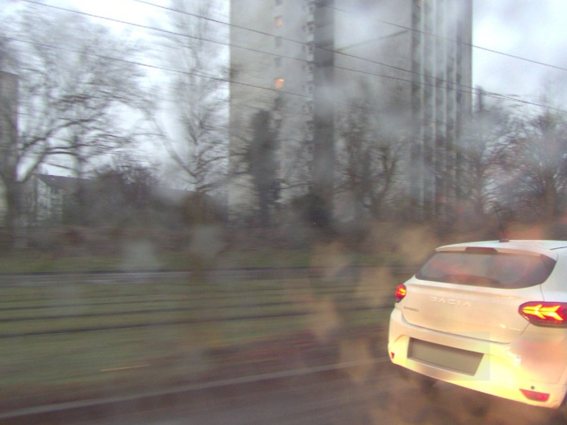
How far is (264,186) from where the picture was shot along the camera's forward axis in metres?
35.3

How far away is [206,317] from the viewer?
558cm

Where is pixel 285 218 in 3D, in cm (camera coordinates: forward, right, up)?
(3572, 6, -42)

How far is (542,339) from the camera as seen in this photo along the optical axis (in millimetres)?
3683

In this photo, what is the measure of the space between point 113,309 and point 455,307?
6.94 meters

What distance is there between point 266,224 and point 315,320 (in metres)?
25.7

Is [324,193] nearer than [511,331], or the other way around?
[511,331]

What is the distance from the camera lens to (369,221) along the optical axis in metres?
38.7

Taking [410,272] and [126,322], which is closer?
[410,272]

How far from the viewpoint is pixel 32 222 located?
2495cm

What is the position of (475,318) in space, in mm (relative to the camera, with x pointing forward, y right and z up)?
(3552, 1312, -702)

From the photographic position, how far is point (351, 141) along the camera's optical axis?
34407 mm

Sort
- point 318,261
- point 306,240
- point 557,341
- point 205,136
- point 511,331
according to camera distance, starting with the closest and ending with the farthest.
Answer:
point 511,331 → point 557,341 → point 205,136 → point 318,261 → point 306,240

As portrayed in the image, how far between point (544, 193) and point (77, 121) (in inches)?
989

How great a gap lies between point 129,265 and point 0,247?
6.07 m

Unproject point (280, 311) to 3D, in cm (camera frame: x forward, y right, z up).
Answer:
(912, -7, -174)

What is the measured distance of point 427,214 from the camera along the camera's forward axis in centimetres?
4191

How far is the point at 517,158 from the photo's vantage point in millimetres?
27380

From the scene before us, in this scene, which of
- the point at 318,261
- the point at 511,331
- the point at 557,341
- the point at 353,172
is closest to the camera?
the point at 511,331

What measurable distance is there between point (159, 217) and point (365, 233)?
47.5ft

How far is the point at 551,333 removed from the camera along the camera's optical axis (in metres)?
3.72

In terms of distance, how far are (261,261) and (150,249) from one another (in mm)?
5922

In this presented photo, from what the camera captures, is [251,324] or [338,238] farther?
[338,238]
